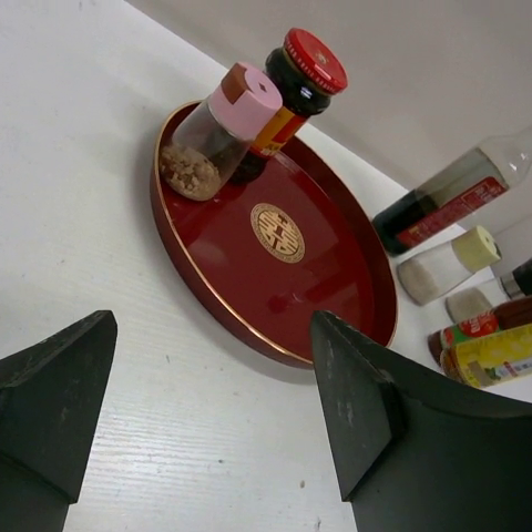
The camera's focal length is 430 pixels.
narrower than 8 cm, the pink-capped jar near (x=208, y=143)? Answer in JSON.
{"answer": true}

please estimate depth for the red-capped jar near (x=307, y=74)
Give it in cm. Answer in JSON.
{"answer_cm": 33.6}

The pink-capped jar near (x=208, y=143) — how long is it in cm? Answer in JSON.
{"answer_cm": 11.6}

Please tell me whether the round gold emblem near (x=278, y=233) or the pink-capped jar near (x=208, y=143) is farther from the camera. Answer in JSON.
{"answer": "round gold emblem"}

